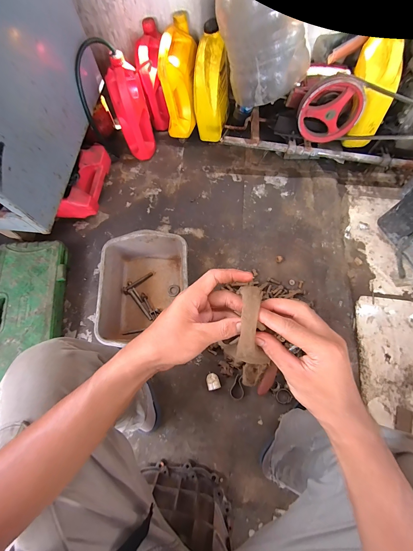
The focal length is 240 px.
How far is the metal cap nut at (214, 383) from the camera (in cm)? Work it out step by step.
Endpoints: (210, 372), (215, 390)
True size ≈ 5.4 cm
Size in pixels = sqrt((215 - 210)^2 + (390 - 372)^2) = 19 px
Distance from the camera = focal length * true size / size in pixels = 240 * 5.4 / 19 = 68.2 cm
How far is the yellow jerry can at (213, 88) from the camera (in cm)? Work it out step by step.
Endpoints: (211, 18), (211, 142)
True size ≈ 46.6 cm
Size in pixels = 142 - 18 = 124 px
Distance from the camera = focal length * true size / size in pixels = 240 * 46.6 / 124 = 90.2 cm
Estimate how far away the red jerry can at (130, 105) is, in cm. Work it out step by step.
Endpoints: (114, 53), (148, 160)
True size ≈ 42.2 cm
Size in pixels = sqrt((148 - 114)^2 + (160 - 53)^2) = 112 px
Distance from the camera = focal length * true size / size in pixels = 240 * 42.2 / 112 = 90.4 cm
